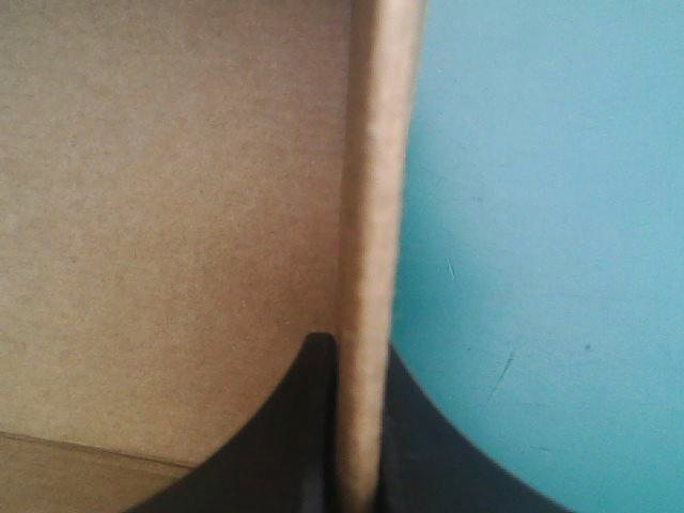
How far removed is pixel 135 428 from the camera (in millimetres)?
193

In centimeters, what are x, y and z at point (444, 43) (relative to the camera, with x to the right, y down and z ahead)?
(5.3, -9.7, 27.3)

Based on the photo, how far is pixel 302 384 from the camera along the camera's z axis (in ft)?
0.306

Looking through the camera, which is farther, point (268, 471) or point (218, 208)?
point (218, 208)

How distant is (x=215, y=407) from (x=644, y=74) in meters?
0.247

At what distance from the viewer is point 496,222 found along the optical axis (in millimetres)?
270

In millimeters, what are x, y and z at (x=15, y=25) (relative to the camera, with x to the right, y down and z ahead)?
(-101, -64, 165)

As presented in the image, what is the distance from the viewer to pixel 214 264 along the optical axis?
0.178m

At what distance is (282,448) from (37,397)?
160 millimetres

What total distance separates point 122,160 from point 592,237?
0.217 meters

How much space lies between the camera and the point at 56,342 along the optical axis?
18.9 cm

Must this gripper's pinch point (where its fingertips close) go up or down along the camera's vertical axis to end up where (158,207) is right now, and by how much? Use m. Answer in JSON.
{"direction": "up", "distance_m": 0.040}

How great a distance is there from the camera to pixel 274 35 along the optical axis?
16.1 centimetres

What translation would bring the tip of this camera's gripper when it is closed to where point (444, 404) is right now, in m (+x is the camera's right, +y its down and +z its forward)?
(0.052, 0.057, 0.152)

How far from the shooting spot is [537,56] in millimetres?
266

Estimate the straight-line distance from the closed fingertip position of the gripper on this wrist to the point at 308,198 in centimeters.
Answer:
6.6

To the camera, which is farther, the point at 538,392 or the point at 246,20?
the point at 538,392

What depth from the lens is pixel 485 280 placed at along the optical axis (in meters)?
0.271

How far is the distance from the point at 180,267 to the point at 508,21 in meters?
0.203

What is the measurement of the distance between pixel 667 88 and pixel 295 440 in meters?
0.264

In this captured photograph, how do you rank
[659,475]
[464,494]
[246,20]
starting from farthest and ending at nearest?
[659,475], [246,20], [464,494]

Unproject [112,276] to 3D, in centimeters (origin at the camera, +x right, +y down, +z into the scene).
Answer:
(-7.8, 1.5, 18.2)

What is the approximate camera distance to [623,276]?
26.1 cm

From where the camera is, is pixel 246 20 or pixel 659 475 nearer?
pixel 246 20

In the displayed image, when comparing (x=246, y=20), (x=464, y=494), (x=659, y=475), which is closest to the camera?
(x=464, y=494)

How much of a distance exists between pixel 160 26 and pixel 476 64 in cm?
16.6

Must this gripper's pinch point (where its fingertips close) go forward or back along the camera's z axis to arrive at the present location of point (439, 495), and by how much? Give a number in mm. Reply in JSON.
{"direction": "back", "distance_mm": 60}
